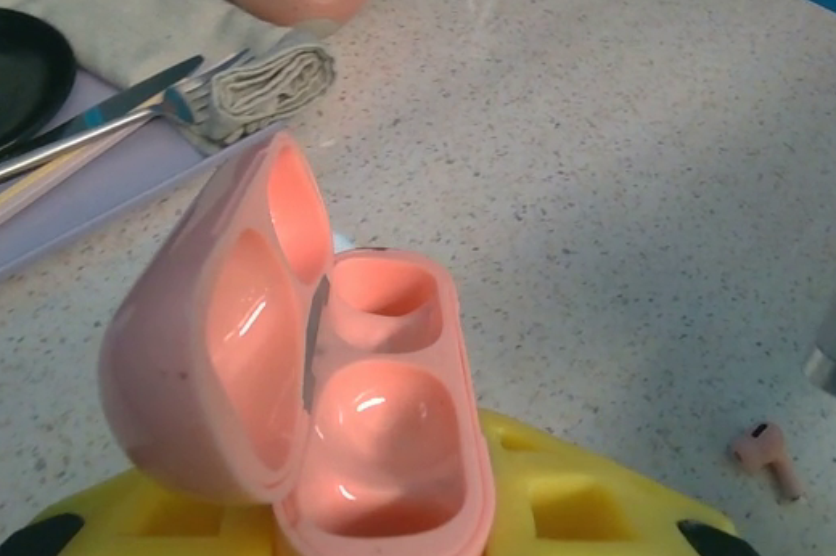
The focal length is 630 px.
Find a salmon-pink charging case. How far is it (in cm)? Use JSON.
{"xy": [280, 373], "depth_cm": 6.8}
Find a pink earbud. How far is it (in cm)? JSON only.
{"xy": [759, 450], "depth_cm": 25.7}
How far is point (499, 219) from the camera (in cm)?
33.9
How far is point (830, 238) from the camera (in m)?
0.35
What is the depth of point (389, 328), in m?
0.09
